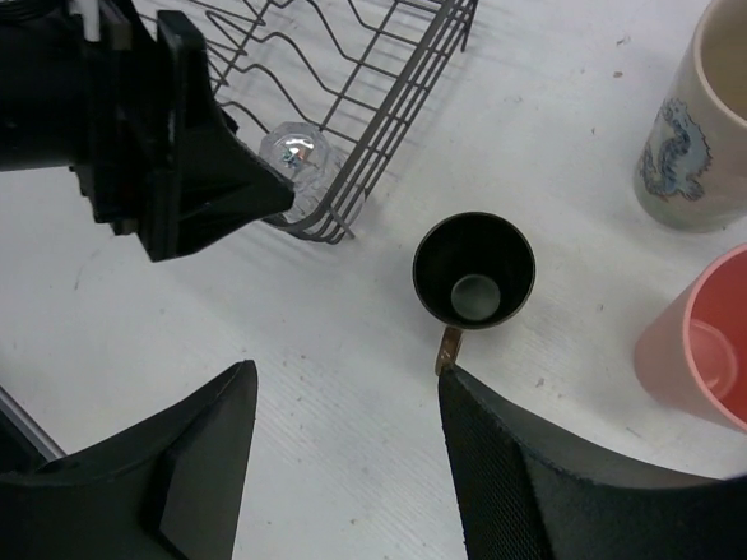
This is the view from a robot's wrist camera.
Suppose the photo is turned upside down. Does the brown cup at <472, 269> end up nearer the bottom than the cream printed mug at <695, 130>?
No.

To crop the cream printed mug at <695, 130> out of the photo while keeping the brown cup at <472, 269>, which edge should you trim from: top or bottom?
Top.

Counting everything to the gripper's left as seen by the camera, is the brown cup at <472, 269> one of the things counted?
No.

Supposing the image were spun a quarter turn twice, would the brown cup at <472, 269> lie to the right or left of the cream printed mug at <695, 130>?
Right.

